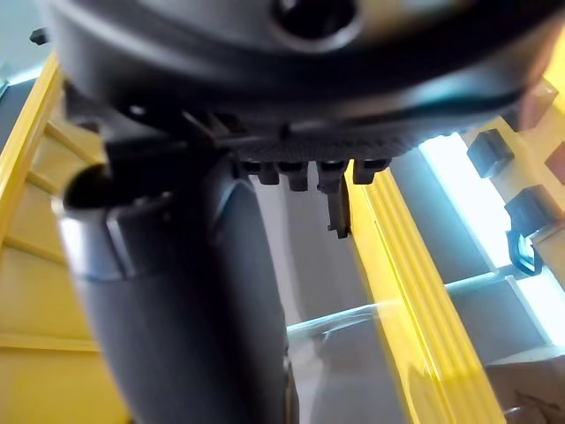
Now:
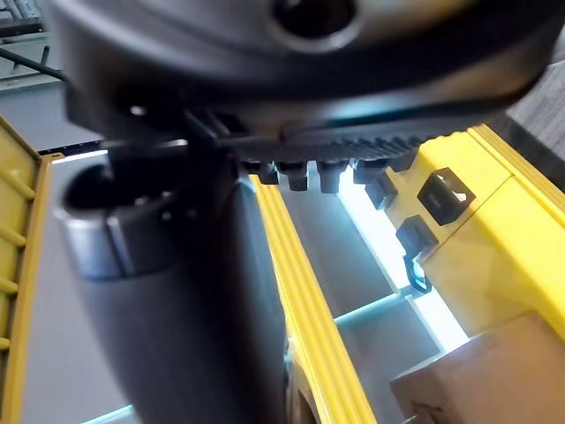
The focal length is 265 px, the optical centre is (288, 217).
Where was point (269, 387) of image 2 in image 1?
on the gripper
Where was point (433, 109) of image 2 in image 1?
on the gripper
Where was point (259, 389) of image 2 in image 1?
on the gripper
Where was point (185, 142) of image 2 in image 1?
on the gripper
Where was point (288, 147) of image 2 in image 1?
on the gripper
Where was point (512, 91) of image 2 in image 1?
on the gripper
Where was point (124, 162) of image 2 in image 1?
on the gripper
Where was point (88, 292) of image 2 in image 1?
on the gripper
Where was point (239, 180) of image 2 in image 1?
on the gripper
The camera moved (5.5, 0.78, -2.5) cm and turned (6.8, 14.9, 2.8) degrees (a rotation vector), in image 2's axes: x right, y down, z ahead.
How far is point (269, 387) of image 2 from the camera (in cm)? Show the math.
In image 1: it moves with the camera, so can't triangulate
Depth by eye ≈ 6.4 cm
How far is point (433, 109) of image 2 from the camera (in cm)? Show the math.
In image 1: it moves with the camera, so can't triangulate
Depth by eye ≈ 5.3 cm
